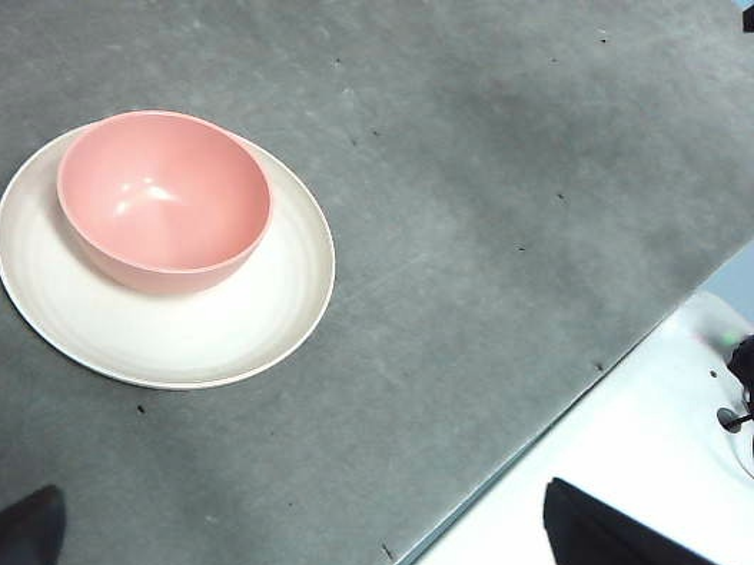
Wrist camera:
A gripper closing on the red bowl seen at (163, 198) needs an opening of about 11.9cm.
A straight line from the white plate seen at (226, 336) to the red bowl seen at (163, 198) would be 10.8cm long.
